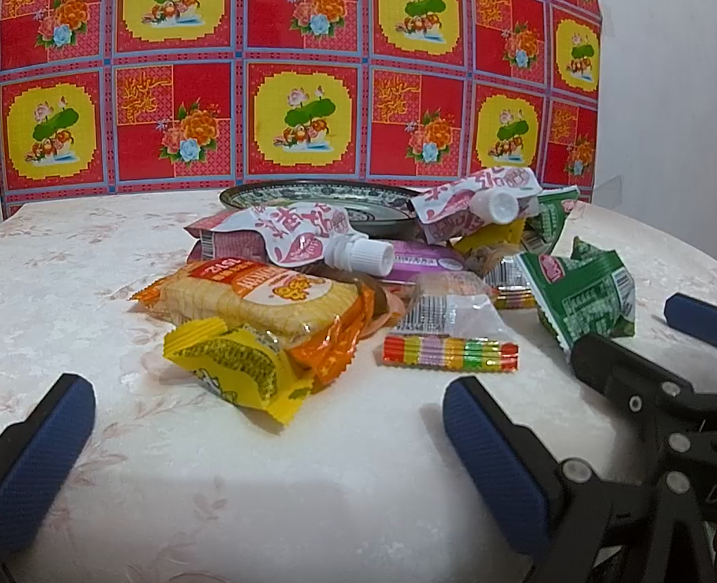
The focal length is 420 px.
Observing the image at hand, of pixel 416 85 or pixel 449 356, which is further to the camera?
pixel 416 85

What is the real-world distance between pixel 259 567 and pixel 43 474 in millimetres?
52

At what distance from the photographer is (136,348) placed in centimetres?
13.6

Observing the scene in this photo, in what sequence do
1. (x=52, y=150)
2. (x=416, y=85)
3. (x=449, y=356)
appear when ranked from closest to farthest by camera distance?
(x=449, y=356) < (x=52, y=150) < (x=416, y=85)

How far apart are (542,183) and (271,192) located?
1.449ft

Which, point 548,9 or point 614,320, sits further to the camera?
point 548,9

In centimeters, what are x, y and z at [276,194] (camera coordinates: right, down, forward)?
(-7.4, -8.8, 37.1)

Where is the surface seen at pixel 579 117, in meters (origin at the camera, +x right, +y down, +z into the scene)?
(0.374, -0.262, 0.573)

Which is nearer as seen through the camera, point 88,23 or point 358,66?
point 88,23

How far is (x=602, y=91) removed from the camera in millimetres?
576

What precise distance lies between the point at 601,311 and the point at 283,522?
14.6 centimetres

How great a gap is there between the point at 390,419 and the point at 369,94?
43.3 cm

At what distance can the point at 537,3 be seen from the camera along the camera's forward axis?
1.555 feet

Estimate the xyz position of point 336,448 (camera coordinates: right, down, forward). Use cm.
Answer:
(-0.4, 4.2, 10.8)

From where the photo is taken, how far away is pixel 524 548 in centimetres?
7.1

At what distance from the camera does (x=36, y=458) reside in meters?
0.066

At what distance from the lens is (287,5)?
1.264 feet

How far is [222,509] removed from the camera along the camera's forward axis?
0.273 ft

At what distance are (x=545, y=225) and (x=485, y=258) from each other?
0.070 metres

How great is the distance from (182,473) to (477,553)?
0.073 m

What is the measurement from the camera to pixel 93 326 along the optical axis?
5.69 inches

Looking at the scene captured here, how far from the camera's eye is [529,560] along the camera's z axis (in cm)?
7.6

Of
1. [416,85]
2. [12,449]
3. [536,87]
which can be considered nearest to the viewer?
[12,449]
